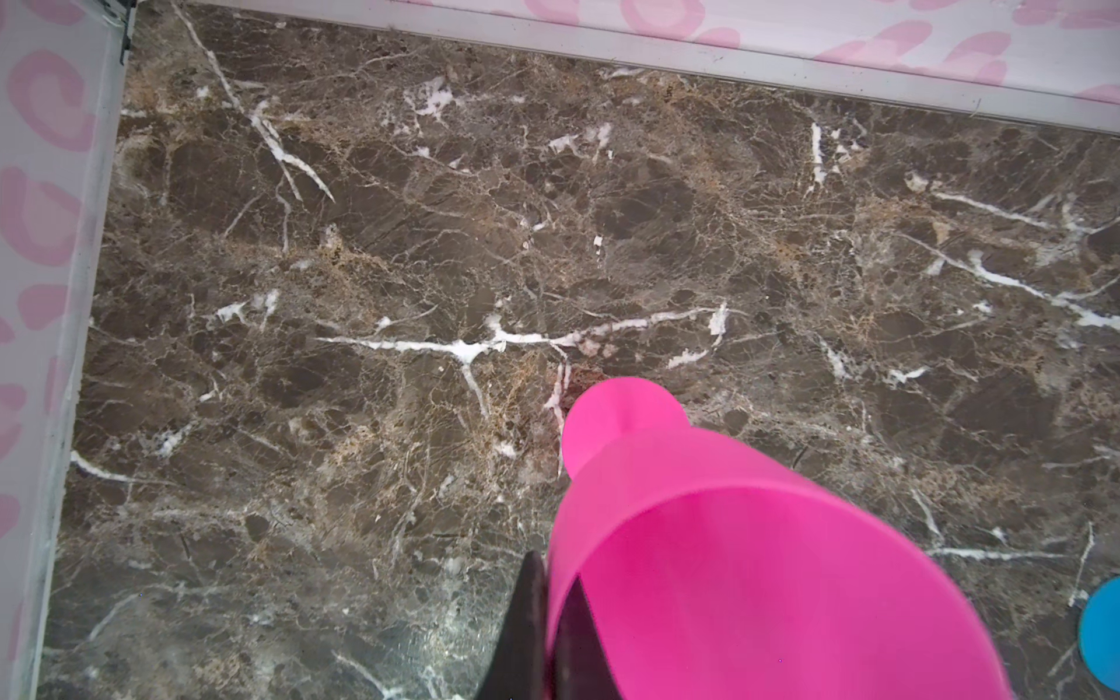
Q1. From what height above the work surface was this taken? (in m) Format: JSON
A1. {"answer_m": 0.267}

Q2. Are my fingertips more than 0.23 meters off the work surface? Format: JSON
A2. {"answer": false}

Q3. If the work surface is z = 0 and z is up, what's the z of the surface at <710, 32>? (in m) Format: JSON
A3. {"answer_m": 0.000}

